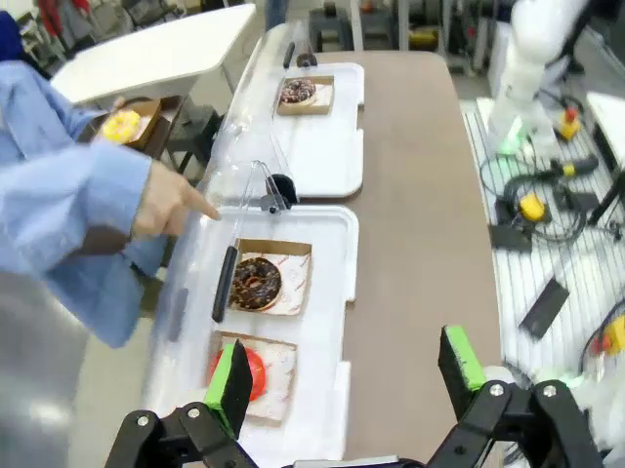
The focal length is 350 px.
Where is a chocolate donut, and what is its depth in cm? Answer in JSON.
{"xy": [257, 283], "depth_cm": 58.5}
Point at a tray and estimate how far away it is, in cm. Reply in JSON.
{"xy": [311, 434], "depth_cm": 46.9}
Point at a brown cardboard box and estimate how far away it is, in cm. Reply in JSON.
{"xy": [317, 107], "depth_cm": 79.0}
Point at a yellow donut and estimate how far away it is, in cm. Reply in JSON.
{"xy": [120, 127], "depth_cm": 65.7}
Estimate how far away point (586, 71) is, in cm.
221.6
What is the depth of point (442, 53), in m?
2.194
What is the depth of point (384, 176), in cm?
69.3
